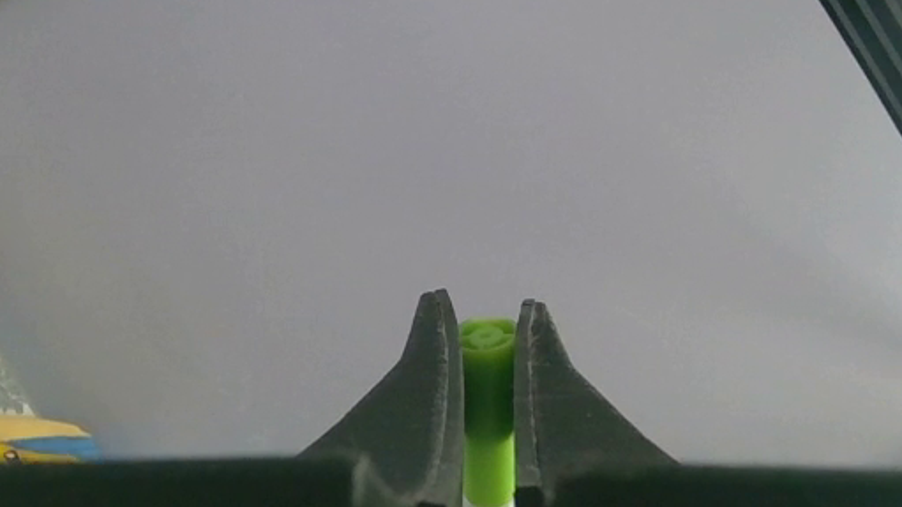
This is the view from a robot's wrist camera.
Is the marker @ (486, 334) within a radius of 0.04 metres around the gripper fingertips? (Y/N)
Y

